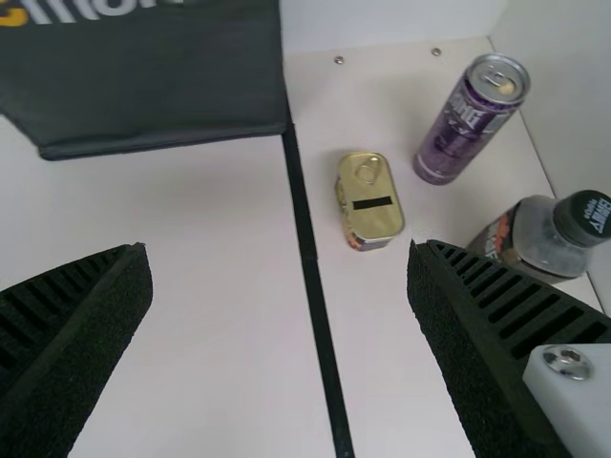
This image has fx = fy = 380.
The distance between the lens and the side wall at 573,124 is 42.6cm.
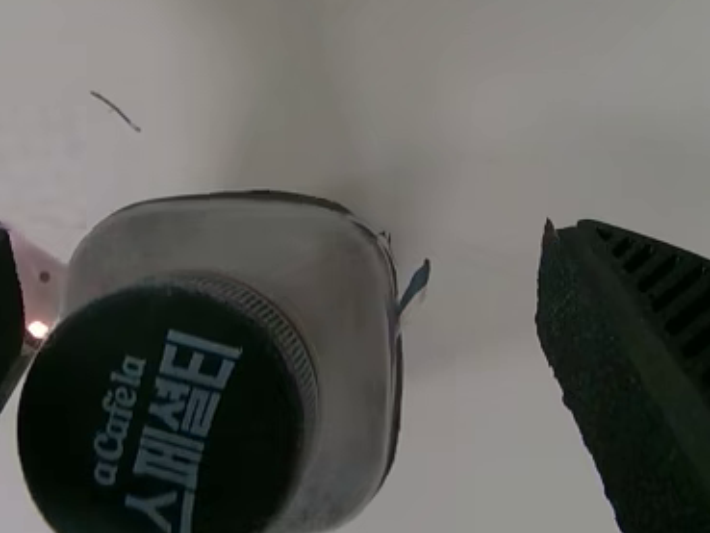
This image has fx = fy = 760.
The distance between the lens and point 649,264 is 10.0cm.
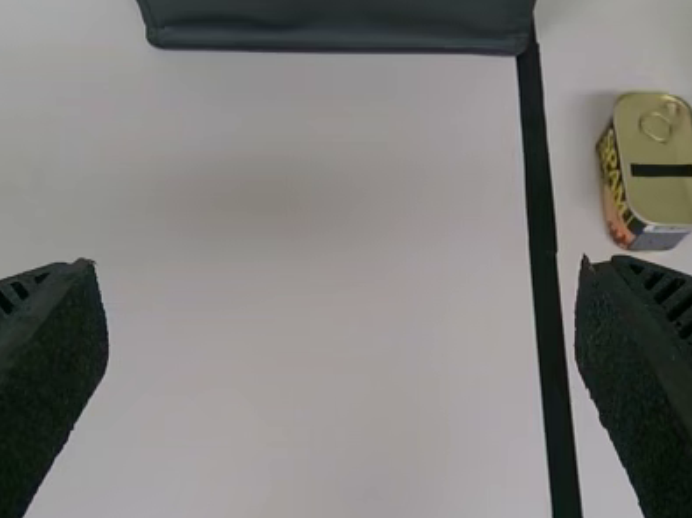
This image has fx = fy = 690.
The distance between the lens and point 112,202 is 49.2cm.
